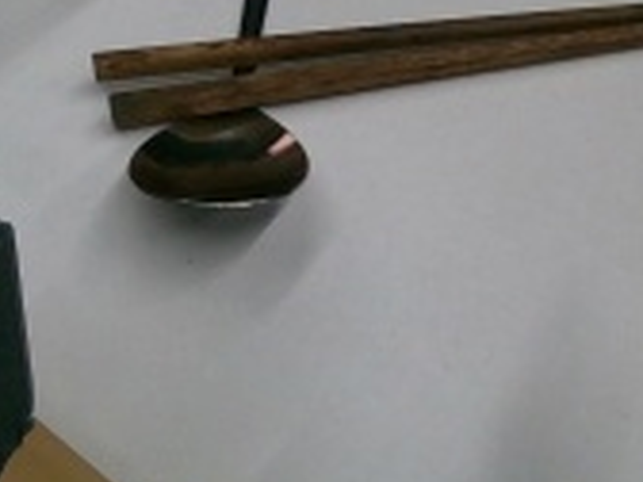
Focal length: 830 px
<question>depth of the point at (x=300, y=304)
Use inches.</question>
<answer>6.5</answer>
<question>depth of the metal spoon at pixel (x=220, y=154)
Use inches.</question>
<answer>6.7</answer>
<question>depth of the point at (x=499, y=51)
Use inches.</question>
<answer>8.3</answer>
